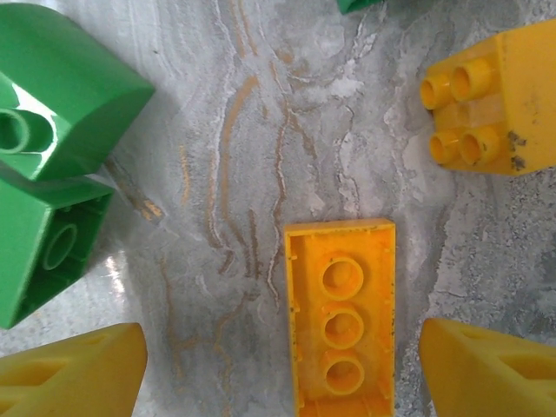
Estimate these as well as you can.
Hey, is the upside-down flat orange brick @ (341, 322) within 0.87 centimetres of your fingertips right now? Return JSON.
Answer:
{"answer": false}
How do I reposition the tool tip sideways and up or down so it's aimed at the orange square brick @ (491, 100)? Answer in cm. Return JSON. Positive means left and up.
Answer:
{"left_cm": -4.8, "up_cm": 6.1}
How far ahead of the fingertips, along the approach axis, is the orange square brick @ (491, 100)? Answer in cm. Return JSON.
Answer:
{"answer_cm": 1.1}
